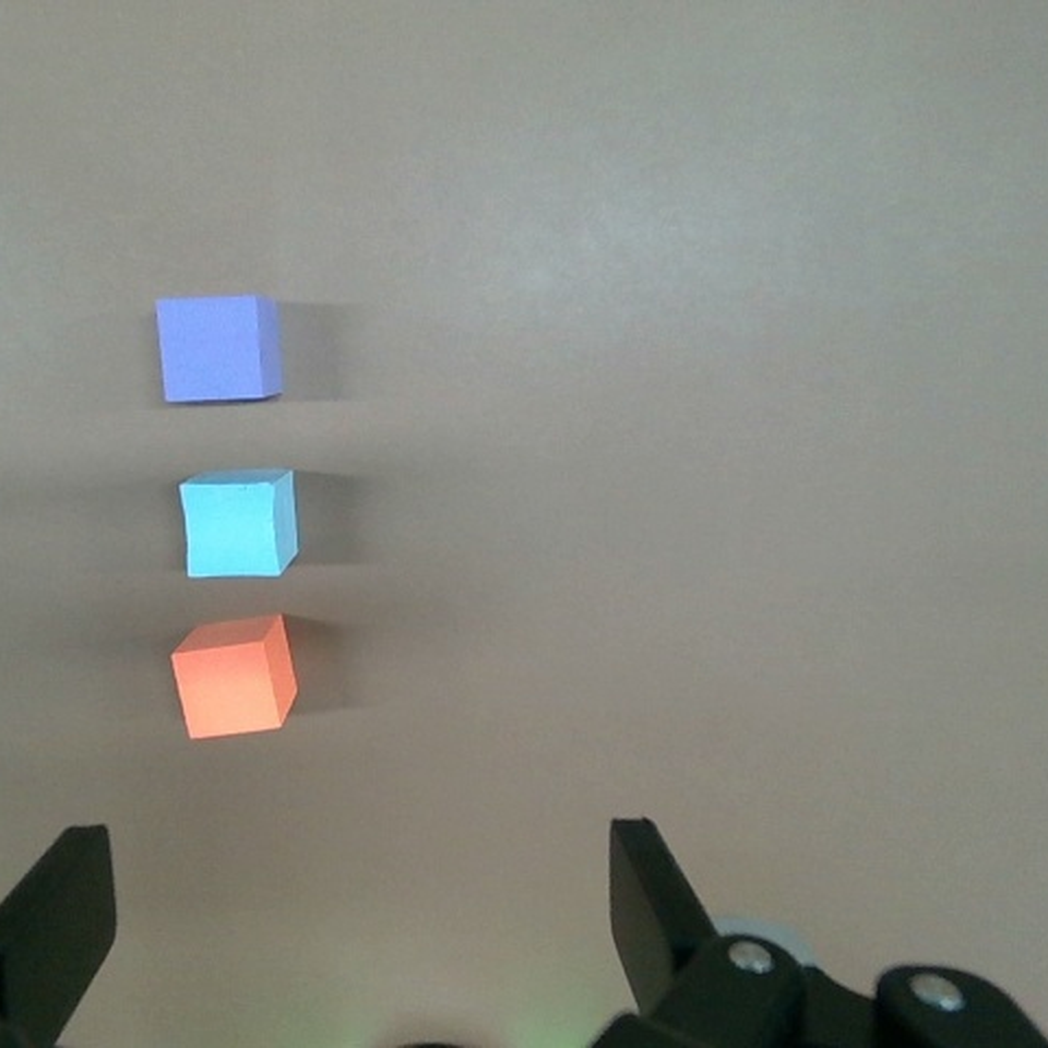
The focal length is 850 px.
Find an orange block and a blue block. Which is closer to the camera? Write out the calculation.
Orange block: at (234, 677), depth ≈ 54.2 cm
Blue block: at (221, 343), depth ≈ 49.1 cm
Comparison: 49.1 < 54.2
Closer: blue block
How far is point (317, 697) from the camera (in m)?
0.609
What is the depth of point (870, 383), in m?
0.539
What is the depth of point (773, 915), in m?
0.632
